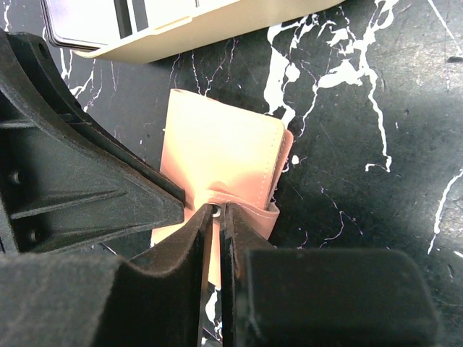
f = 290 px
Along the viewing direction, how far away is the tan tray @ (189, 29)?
Roughly 5.0 inches from the viewpoint.

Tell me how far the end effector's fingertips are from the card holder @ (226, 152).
Around 1.2 inches to the card holder @ (226, 152).

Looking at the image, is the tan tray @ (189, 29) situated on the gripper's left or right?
Left, as far as I can tell.

